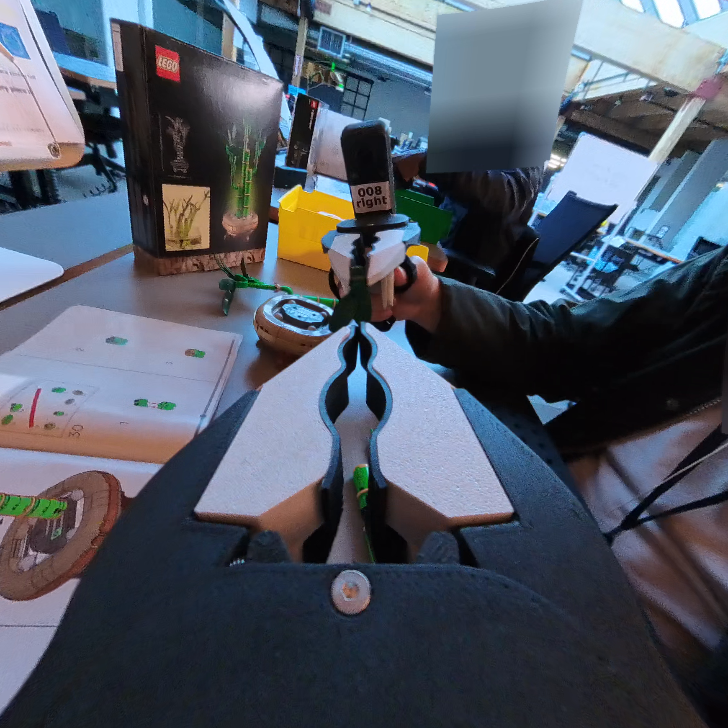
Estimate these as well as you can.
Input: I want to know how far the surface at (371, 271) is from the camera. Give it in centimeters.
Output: 23.8
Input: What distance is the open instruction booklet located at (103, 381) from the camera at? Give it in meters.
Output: 0.288
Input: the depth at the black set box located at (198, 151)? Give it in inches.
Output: 16.5
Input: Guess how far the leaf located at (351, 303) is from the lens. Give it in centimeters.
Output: 23.5
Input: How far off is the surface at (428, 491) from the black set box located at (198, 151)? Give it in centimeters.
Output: 50.9
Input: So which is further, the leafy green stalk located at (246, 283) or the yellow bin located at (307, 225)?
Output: yellow bin
